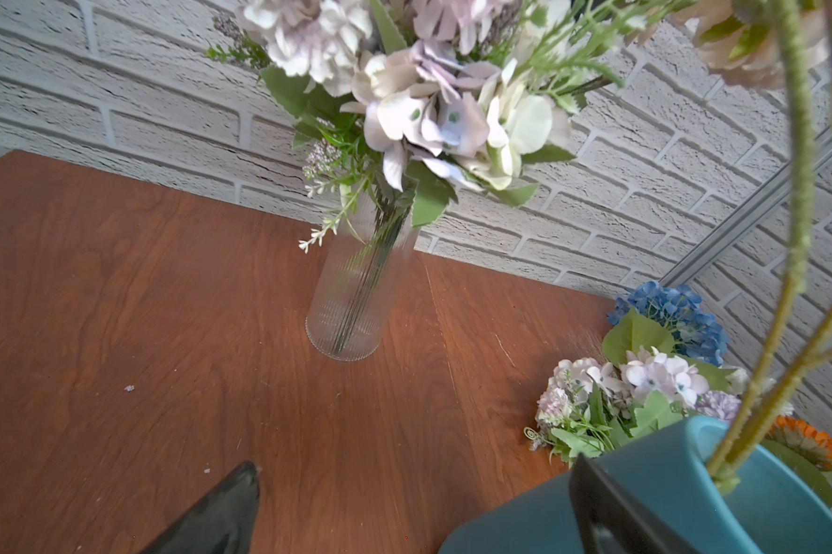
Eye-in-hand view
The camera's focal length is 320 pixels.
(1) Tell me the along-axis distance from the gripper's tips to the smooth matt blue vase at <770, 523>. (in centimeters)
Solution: about 1.6 cm
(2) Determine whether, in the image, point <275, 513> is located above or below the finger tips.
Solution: below
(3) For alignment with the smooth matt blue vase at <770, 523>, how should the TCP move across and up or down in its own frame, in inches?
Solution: right 6.0 in / down 2.2 in
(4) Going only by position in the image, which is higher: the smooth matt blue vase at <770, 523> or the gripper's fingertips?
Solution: the gripper's fingertips
